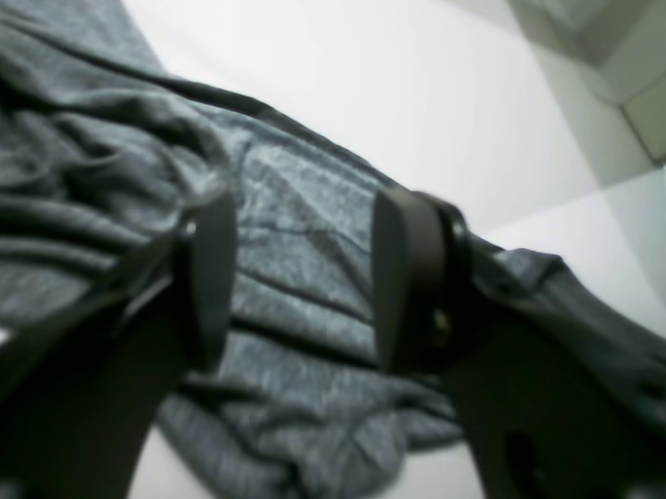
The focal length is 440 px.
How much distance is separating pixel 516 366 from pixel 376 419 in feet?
0.551

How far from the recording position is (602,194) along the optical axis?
19.38 inches

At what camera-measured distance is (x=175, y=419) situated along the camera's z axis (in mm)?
190

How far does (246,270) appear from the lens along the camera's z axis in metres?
0.227

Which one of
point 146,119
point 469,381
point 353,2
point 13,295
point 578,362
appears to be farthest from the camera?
point 353,2

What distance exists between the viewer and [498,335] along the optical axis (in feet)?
0.261

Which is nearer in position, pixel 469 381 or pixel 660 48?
pixel 469 381

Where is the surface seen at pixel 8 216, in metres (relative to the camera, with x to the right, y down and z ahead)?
(-0.147, -0.015, 0.190)

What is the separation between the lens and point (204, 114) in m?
0.270

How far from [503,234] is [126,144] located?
0.298m

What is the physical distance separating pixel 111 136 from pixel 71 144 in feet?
0.067

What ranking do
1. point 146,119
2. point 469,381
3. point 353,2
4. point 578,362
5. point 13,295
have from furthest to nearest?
point 353,2 > point 146,119 > point 13,295 > point 469,381 > point 578,362

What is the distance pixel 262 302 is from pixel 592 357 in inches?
6.90

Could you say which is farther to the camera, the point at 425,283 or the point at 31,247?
the point at 31,247

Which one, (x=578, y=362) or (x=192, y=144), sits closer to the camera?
(x=578, y=362)

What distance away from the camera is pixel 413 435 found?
0.234m

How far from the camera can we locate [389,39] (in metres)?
0.441

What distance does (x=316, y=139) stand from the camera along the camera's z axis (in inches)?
12.30

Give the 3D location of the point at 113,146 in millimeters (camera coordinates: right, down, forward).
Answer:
(-119, -56, 230)

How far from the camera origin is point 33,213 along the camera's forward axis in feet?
0.637

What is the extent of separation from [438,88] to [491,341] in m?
0.406

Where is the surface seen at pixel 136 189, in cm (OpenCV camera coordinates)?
(-10.4, -3.2, 22.6)

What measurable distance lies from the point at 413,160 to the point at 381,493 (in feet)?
0.808
